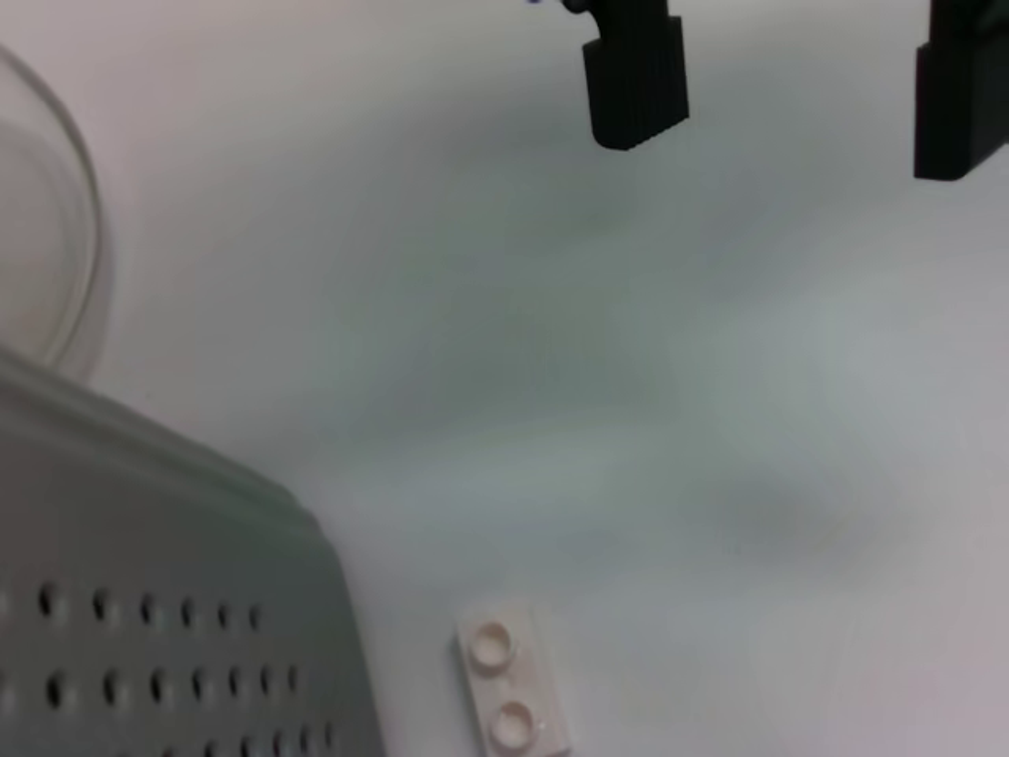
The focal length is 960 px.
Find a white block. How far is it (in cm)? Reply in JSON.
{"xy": [506, 663], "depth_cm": 19.1}
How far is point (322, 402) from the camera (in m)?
0.228
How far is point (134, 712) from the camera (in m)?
0.119
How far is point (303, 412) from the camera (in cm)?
22.9
